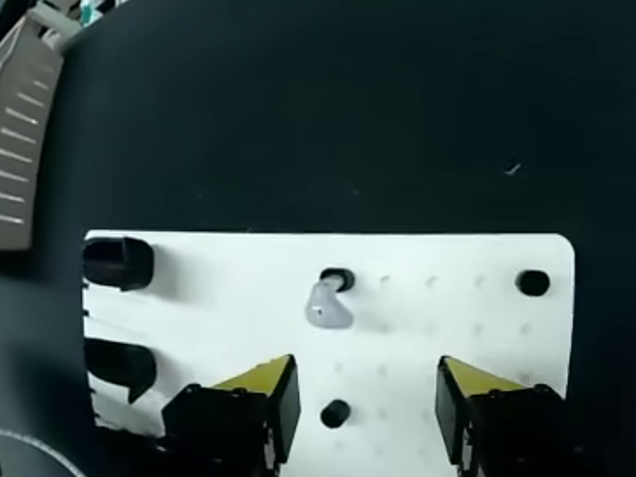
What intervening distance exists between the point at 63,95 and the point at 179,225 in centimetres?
25.0

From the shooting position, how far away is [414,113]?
16.3cm

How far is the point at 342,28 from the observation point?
182 millimetres

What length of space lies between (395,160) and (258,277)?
85 mm

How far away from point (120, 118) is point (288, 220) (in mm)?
176

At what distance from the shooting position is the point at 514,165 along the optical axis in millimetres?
143

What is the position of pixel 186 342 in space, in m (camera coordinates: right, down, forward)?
(-0.074, 0.058, 0.191)

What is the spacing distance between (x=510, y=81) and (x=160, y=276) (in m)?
0.214

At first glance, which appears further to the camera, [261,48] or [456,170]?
[261,48]

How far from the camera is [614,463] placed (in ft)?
0.360

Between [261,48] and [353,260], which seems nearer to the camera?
[353,260]

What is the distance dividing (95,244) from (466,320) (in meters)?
0.204

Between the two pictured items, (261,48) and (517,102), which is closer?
(517,102)

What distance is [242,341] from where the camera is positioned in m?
0.177

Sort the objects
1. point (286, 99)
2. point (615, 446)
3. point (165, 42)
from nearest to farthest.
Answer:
point (615, 446) → point (286, 99) → point (165, 42)

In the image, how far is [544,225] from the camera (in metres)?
0.137

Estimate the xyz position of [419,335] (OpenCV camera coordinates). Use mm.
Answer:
(41, 41, 146)

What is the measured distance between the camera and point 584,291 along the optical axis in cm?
12.7

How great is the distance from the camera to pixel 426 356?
0.472ft

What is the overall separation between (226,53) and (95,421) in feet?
0.976

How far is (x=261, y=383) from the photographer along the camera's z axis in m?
0.096

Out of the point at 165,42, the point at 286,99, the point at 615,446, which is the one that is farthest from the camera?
the point at 165,42

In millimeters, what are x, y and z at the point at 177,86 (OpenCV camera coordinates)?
(-99, -101, 225)
